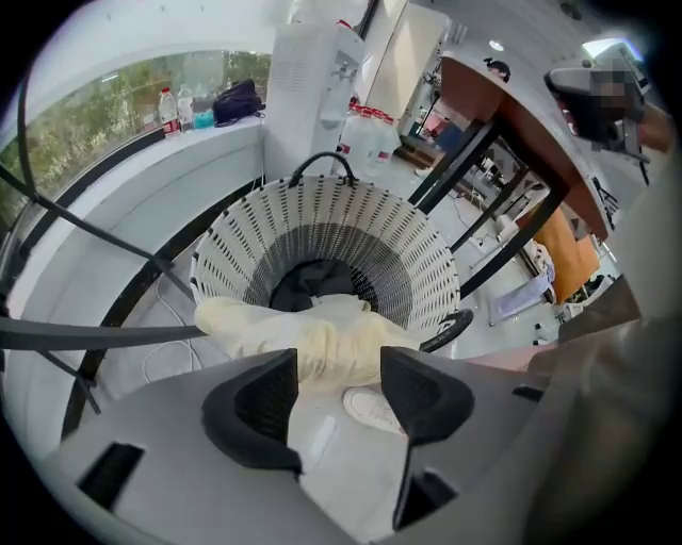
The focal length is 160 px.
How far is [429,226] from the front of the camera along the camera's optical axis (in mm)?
358

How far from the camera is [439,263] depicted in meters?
0.33

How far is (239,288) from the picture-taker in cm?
26.3

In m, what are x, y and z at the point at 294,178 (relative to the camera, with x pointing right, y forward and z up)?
(-0.087, 0.274, 0.178)

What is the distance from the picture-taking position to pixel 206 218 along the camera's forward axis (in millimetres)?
579

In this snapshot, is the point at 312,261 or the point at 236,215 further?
the point at 312,261

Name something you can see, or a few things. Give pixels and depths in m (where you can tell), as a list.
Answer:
- dark garment (310, 282): 0.518 m
- cream garment (310, 335)

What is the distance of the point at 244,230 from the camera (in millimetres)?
247

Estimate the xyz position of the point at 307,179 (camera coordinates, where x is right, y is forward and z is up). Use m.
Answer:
(-0.067, 0.296, 0.188)

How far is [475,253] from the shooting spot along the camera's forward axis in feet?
3.80

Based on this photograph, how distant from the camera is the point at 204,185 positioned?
48.6 cm

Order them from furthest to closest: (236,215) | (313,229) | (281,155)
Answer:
(281,155) → (313,229) → (236,215)

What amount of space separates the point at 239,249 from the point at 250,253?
0.04 metres

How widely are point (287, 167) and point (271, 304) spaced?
2.230 ft

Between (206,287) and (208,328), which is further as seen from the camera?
(206,287)

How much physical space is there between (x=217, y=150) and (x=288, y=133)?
1.015 feet

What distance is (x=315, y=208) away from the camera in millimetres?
369

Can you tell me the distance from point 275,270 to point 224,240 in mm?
222
